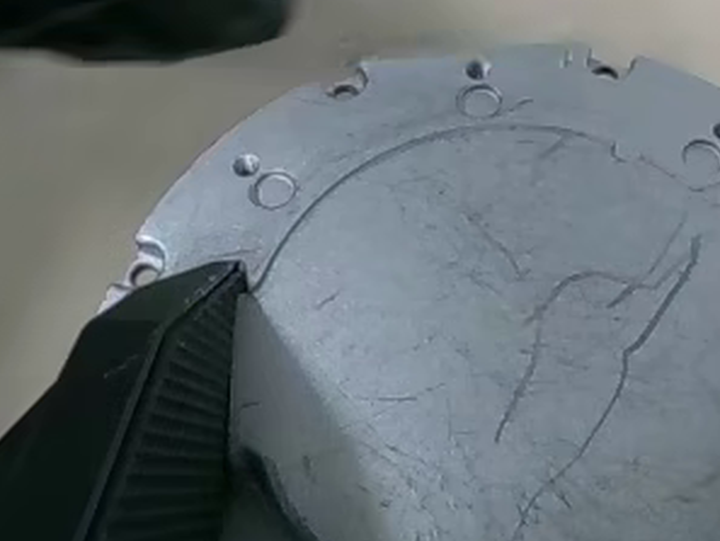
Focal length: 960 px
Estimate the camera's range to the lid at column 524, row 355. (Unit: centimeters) roughly 9.5 cm
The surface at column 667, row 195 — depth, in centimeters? roughly 10.3 cm
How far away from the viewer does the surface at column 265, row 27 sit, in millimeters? roughly 129 mm
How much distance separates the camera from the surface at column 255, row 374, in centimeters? roughly 9.7 cm
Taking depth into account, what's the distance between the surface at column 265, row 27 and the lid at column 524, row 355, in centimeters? roughly 6.1 cm
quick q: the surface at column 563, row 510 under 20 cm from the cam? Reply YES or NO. YES
